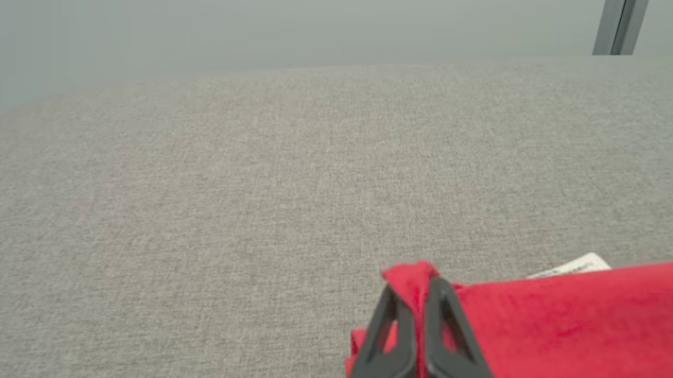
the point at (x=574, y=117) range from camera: 27 cm.
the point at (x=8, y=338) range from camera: 19 cm.
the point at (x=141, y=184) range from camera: 27 cm.
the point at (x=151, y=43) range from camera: 70 cm.
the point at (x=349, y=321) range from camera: 17 cm.
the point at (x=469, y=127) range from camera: 27 cm.
